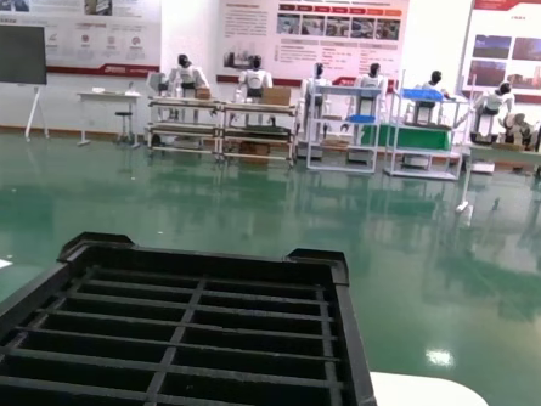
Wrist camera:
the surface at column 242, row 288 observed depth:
56.2 cm
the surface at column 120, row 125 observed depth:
754.8 cm
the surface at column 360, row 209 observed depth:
471.6 cm
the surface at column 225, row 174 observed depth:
593.9 cm
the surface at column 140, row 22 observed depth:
760.5 cm
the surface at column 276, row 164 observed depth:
699.3 cm
